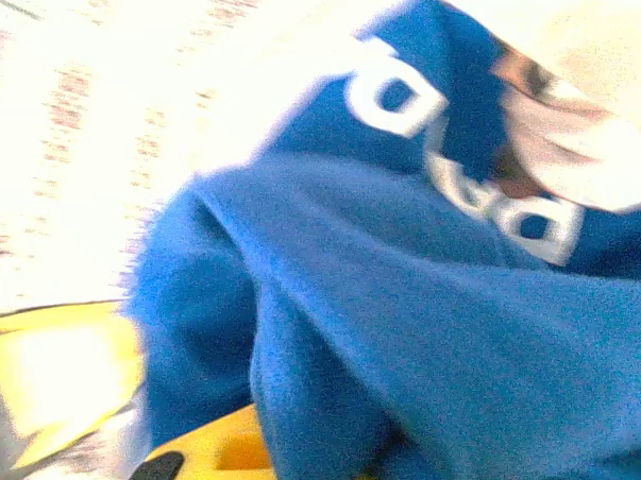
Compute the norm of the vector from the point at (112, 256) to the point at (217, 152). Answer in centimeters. 25 cm
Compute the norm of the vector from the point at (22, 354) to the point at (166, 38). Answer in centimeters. 66 cm
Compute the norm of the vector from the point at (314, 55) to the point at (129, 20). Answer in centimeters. 35 cm
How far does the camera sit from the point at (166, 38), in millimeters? 668 mm
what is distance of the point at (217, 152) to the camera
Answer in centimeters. 66 cm
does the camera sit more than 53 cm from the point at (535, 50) No
